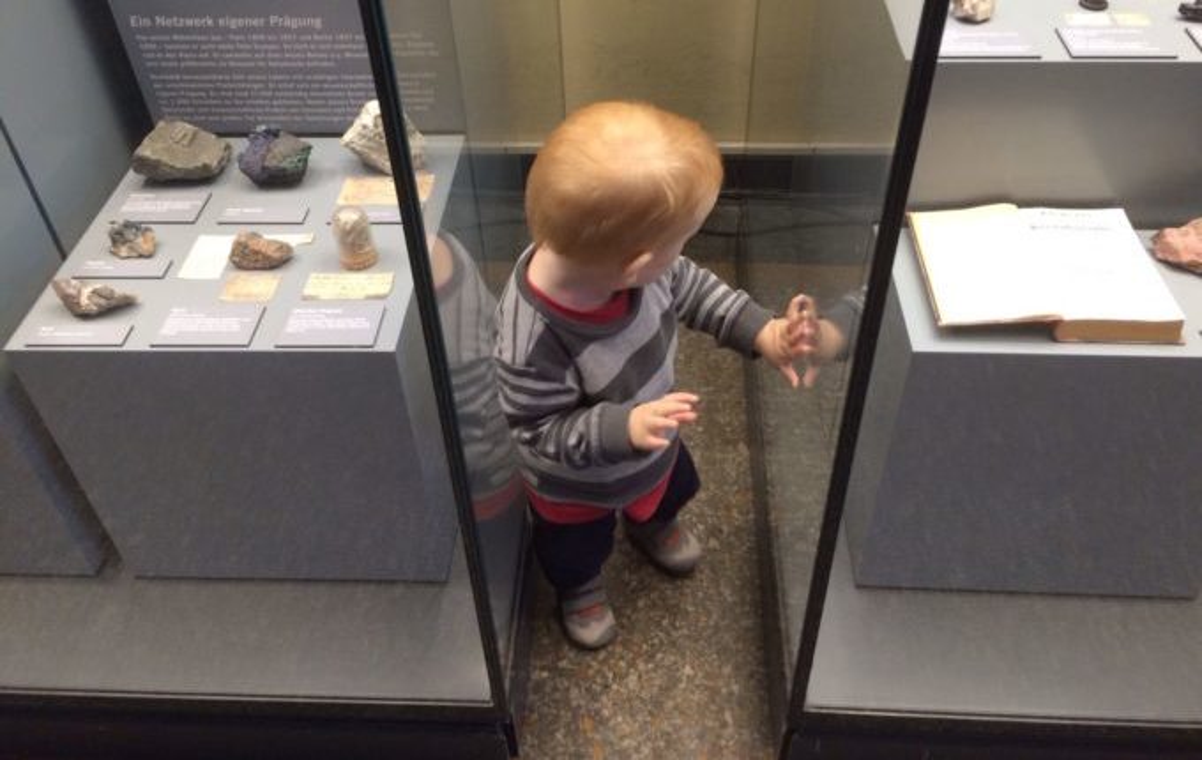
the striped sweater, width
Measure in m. 0.30 meters
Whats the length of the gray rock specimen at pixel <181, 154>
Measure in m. 0.13 meters
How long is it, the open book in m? 0.34 meters
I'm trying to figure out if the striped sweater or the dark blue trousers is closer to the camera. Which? The striped sweater
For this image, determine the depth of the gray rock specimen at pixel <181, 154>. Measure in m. 2.41 meters
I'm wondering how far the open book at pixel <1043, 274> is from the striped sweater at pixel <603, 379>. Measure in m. 0.59 meters
